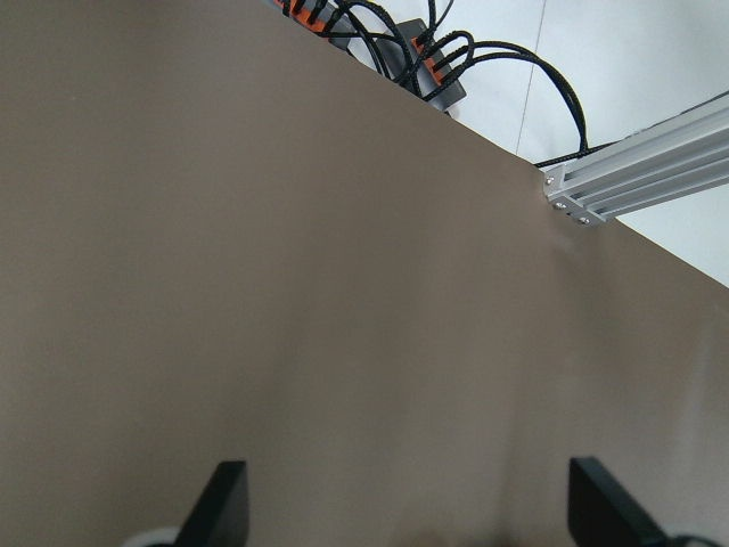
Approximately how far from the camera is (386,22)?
439mm

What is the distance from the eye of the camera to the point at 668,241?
72.8cm

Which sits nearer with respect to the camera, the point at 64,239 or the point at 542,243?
the point at 64,239

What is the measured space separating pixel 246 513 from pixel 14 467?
0.604 ft

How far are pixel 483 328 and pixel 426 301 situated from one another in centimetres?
5.9

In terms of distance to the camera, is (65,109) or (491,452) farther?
(491,452)

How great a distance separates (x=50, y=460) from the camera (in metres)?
0.274

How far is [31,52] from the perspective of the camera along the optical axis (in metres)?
0.315

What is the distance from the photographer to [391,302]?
39.9cm

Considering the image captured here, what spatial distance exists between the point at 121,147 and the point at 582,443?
1.418 feet

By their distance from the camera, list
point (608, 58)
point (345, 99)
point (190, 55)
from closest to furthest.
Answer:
1. point (190, 55)
2. point (345, 99)
3. point (608, 58)

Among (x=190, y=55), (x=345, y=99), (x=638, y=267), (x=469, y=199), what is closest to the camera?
(x=190, y=55)

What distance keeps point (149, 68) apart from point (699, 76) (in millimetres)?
879

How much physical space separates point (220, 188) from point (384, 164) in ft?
0.438

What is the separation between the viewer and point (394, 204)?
417 millimetres

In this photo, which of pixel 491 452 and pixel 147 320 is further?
pixel 491 452

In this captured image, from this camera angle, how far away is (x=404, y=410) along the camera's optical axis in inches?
15.12

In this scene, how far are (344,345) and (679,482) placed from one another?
386mm

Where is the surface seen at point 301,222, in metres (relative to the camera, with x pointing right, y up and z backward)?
(-0.045, 0.038, -0.376)

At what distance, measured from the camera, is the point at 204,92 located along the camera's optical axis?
0.360m

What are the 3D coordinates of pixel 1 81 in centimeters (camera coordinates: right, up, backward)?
(-21.1, 11.3, -30.5)

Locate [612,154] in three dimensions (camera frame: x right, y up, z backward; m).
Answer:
(0.208, 0.103, -0.447)

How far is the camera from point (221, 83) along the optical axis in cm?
36.7
